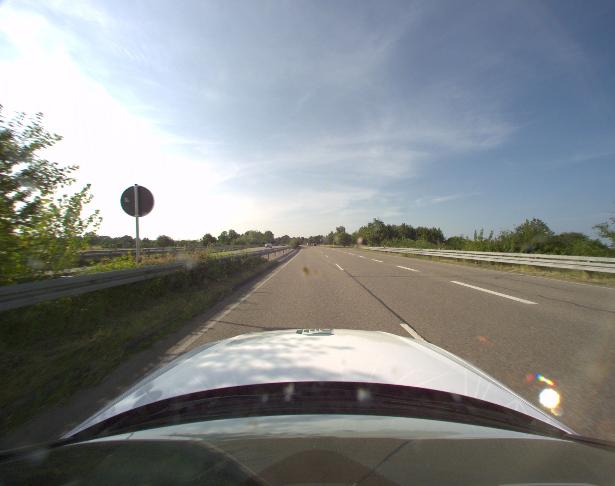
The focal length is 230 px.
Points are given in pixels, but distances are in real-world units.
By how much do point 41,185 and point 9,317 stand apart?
66.8 inches

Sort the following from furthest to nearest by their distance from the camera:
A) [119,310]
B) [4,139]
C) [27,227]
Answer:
[119,310] > [27,227] > [4,139]

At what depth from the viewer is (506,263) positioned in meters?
12.7

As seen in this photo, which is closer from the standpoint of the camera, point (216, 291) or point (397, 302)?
point (397, 302)

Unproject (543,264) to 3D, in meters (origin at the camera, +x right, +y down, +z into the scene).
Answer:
(10.33, 1.01, 10.27)

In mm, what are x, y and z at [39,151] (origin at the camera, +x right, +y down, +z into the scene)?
(-2985, -969, 2519)

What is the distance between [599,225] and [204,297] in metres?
54.9

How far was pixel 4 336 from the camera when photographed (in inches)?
108

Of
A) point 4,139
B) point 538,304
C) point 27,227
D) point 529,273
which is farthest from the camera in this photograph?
point 529,273

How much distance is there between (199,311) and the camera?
5136mm

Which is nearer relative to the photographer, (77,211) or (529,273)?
(77,211)

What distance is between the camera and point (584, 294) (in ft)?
21.0

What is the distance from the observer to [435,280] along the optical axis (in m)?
9.03

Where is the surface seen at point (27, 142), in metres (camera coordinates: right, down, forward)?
(-3.09, -1.06, 2.51)

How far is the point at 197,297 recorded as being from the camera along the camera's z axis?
5626 mm

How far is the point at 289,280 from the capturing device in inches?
370

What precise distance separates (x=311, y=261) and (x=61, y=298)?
1614 cm

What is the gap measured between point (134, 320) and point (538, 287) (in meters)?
11.1

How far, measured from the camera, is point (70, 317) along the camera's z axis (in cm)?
363

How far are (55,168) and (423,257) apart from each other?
2230 centimetres

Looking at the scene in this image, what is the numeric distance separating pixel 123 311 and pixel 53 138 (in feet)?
10.5

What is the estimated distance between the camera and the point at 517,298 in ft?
20.1

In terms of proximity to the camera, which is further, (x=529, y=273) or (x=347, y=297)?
(x=529, y=273)
